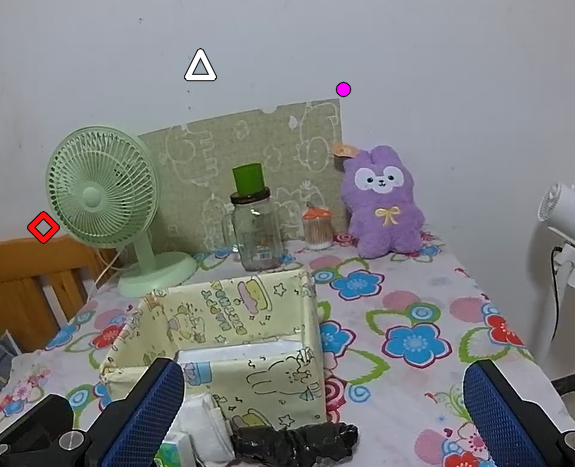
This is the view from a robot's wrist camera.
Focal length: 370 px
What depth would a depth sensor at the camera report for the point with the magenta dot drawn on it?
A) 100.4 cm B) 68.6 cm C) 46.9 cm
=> B
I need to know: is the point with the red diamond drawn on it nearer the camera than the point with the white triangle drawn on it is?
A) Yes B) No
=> B
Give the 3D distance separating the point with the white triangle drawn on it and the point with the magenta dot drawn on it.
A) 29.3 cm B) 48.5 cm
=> A
